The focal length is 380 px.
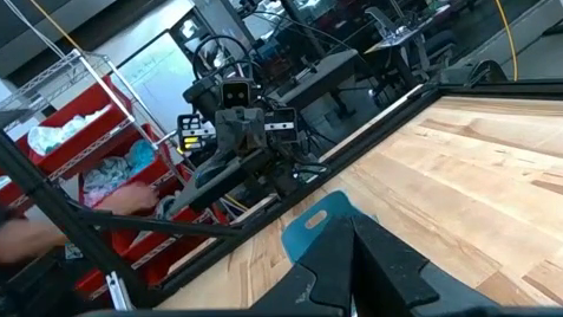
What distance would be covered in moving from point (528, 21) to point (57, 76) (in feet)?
12.524

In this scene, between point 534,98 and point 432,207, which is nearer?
point 432,207

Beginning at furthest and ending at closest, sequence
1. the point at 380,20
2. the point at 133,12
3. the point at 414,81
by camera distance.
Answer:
the point at 133,12, the point at 380,20, the point at 414,81

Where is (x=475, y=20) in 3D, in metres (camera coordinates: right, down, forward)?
(1.807, -1.284, 3.407)

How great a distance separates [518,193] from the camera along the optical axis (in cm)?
36.7

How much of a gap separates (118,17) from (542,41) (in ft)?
11.819

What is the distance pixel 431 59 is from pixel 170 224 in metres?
3.128

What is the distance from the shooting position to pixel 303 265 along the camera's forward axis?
7.2 cm

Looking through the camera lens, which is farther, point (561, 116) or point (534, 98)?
point (534, 98)

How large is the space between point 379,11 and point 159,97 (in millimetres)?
1971

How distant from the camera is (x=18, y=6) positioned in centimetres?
312.4

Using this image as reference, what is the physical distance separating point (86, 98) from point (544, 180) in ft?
8.945

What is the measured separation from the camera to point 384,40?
2747mm

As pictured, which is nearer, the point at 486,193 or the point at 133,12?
the point at 486,193

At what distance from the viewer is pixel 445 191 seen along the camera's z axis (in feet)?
1.501

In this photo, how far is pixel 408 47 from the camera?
2.614 m

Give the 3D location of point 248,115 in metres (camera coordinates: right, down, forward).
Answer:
(-0.047, -0.065, 0.585)

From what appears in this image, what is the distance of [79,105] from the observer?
8.530ft

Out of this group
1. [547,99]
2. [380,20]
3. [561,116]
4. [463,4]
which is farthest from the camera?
[380,20]

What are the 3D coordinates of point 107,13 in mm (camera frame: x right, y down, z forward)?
(-1427, -1201, 3330)

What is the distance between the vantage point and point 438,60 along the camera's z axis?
328.6 centimetres

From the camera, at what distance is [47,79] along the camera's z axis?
9.047ft

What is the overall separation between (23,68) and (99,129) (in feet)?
4.555
